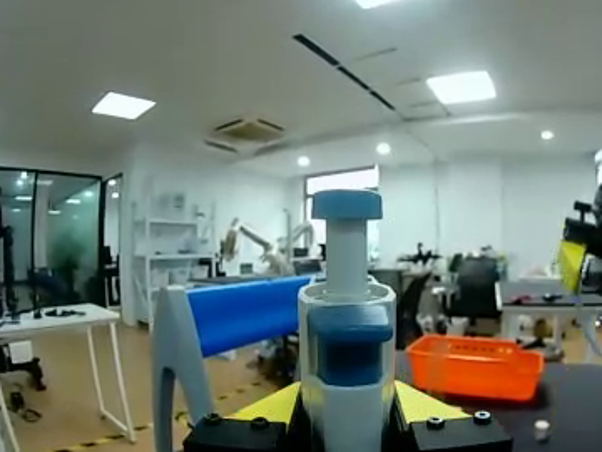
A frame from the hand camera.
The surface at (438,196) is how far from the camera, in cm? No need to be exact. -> 530 cm.
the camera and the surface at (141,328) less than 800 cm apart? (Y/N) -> Y.
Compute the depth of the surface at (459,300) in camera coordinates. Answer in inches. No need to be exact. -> 117 in.
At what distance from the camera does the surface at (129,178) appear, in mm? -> 4669 mm.
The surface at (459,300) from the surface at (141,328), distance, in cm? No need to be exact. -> 386 cm.
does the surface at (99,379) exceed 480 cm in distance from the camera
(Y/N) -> N.
